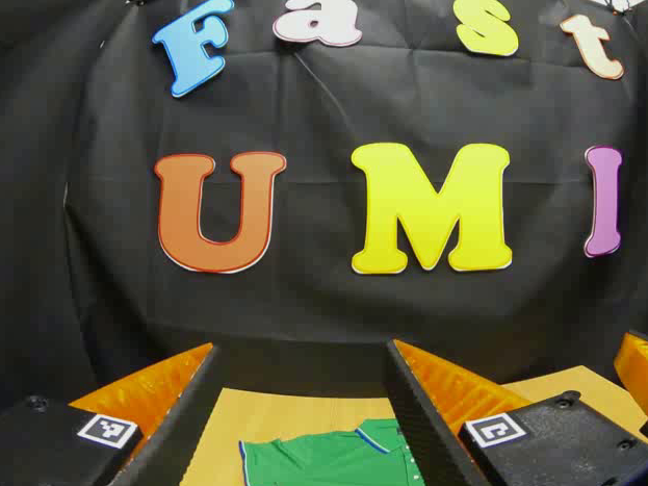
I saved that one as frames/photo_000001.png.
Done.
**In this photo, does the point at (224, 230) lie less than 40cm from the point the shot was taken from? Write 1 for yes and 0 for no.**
0

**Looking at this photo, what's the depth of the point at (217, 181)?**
69.5cm

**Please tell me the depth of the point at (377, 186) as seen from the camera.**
67.2cm

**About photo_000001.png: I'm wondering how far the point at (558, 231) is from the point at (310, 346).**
62.4cm

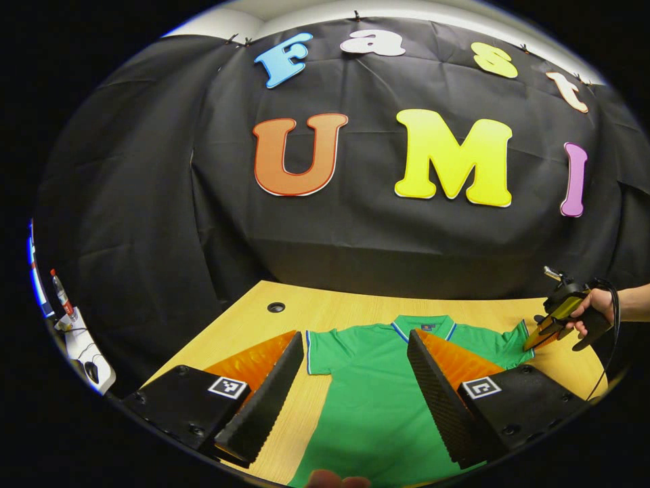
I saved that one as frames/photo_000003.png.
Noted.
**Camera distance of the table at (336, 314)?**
57.8cm

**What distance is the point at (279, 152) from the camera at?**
61.3cm

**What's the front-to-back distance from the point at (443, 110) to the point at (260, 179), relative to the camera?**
21.2cm

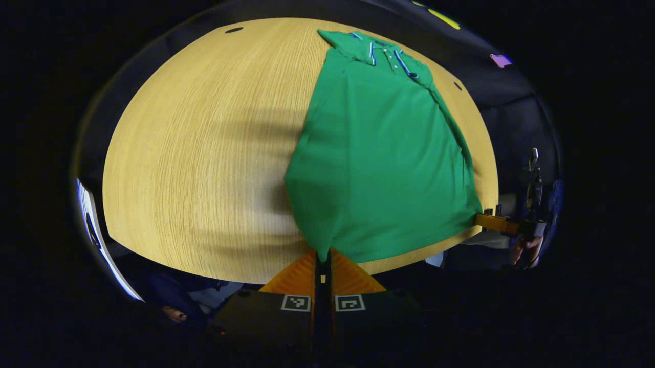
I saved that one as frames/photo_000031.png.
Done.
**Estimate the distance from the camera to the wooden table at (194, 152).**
14.0cm

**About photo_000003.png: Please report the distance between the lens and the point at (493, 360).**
28.6cm

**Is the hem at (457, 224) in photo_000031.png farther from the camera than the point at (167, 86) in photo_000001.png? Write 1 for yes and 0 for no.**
0

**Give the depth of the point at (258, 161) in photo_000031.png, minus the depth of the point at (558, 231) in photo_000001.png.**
-45.5cm

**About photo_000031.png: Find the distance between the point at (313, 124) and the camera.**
17.9cm

